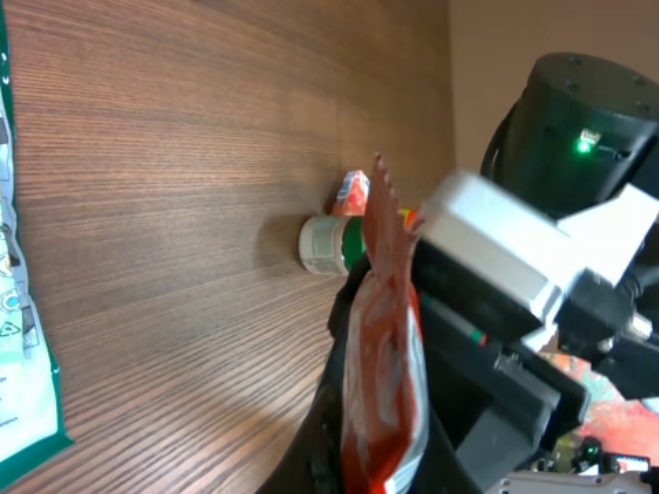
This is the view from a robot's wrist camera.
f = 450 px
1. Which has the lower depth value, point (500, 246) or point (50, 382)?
point (500, 246)
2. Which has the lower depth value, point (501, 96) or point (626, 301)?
point (626, 301)
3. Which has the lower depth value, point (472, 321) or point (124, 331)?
point (472, 321)
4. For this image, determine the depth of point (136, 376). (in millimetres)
342
